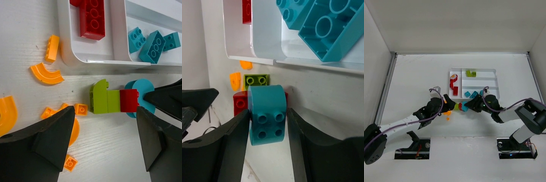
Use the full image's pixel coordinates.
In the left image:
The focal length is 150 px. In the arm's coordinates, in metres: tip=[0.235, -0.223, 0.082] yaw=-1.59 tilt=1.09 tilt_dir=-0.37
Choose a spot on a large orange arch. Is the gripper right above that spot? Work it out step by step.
Large orange arch: at (2, 114)
Where the gripper would land: (80, 108)
Gap right in the image ~ -0.089 m
Gap up in the image ~ -0.005 m
Image right, in the arm's axes = (cos(yaw), sin(yaw)) = (cos(-1.59), sin(-1.59)) = (-0.019, -1.000)
Image up, in the arm's axes = (-sin(yaw), cos(yaw)) = (1.000, -0.019)
Move = gap right * image right + gap up * image up = -0.089 * (-0.019, -1.000) + (-0.005) * (1.000, -0.019) = (-0.003, 0.089) m
Goal = tip + move = (0.235, -0.223) + (-0.003, 0.089) = (0.232, -0.134) m
Length of the move = sqrt((-0.003)**2 + 0.089**2) = 0.089 m
Lined up (within 0.02 m)? 0.089 >= 0.02, so no
